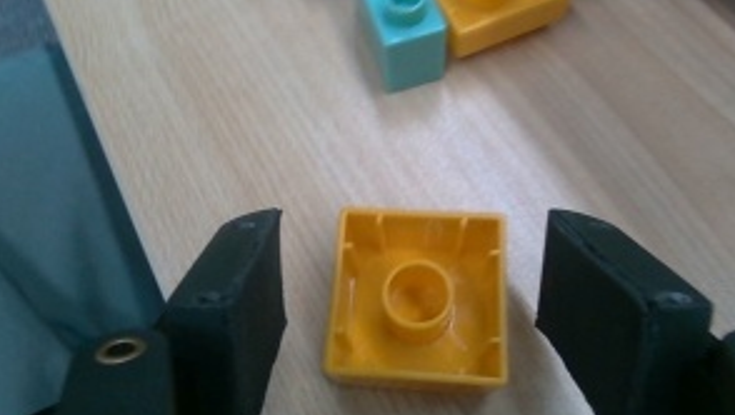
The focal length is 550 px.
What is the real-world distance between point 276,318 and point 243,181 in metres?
0.053

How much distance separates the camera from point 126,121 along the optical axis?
14.7cm

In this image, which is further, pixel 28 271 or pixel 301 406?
pixel 28 271

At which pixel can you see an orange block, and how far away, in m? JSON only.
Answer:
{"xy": [418, 296], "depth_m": 0.115}

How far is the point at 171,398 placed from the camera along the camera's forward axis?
0.060 metres

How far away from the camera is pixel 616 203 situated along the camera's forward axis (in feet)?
0.412

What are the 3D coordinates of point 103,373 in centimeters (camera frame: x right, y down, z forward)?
(-3.1, 2.0, 6.4)

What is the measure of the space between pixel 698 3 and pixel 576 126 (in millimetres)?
53

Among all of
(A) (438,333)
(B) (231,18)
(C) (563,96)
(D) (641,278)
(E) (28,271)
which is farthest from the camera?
(E) (28,271)

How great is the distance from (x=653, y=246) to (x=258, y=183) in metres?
0.094

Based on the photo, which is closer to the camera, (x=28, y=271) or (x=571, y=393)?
(x=571, y=393)

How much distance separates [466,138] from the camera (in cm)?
13.6

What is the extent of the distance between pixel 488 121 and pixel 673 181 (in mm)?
45

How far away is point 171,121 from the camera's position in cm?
14.6

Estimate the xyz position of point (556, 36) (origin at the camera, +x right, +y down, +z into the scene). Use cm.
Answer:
(5.1, -4.6, 14.7)

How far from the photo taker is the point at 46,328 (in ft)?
0.692

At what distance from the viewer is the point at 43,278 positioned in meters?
0.224

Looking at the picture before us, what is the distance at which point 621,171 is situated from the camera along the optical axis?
0.129m
